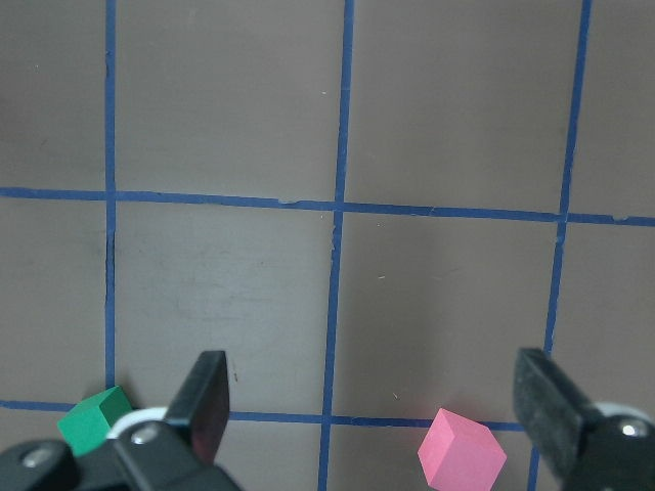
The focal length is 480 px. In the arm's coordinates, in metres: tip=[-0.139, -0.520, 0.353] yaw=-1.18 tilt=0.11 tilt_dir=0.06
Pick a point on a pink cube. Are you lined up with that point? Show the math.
Pink cube: pixel (463, 457)
Spot straight below the gripper: (342, 248)
Offset right in the picture ~ 0.115 m
Offset up in the picture ~ -0.204 m
Picture right, in the arm's axes = (cos(yaw), sin(yaw)) = (cos(-1.18), sin(-1.18)) = (0.381, -0.925)
Picture up, in the arm's axes = (-sin(yaw), cos(yaw)) = (0.925, 0.381)
Move = offset right * picture right + offset up * picture up = 0.115 * (0.381, -0.925) + (-0.204) * (0.925, 0.381) = (-0.145, -0.184) m
New position = tip + move = (-0.139, -0.520) + (-0.145, -0.184) = (-0.284, -0.704) m
Distance to move = sqrt((-0.145)**2 + (-0.184)**2) = 0.234 m
Lined up (within 0.02 m)? 0.234 >= 0.02, so no
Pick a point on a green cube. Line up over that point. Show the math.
Green cube: pixel (85, 427)
Spot straight below the gripper: (342, 248)
Offset right in the picture ~ -0.257 m
Offset up in the picture ~ -0.168 m
Picture right, in the arm's axes = (cos(yaw), sin(yaw)) = (cos(-1.18), sin(-1.18)) = (0.381, -0.925)
Picture up, in the arm's axes = (-sin(yaw), cos(yaw)) = (0.925, 0.381)
Move = offset right * picture right + offset up * picture up = -0.257 * (0.381, -0.925) + (-0.168) * (0.925, 0.381) = (-0.253, 0.174) m
New position = tip + move = (-0.139, -0.520) + (-0.253, 0.174) = (-0.392, -0.346) m
Distance to move = sqrt((-0.253)**2 + 0.174**2) = 0.307 m
Lined up already (within 0.02 m)? 0.307 >= 0.02, so no
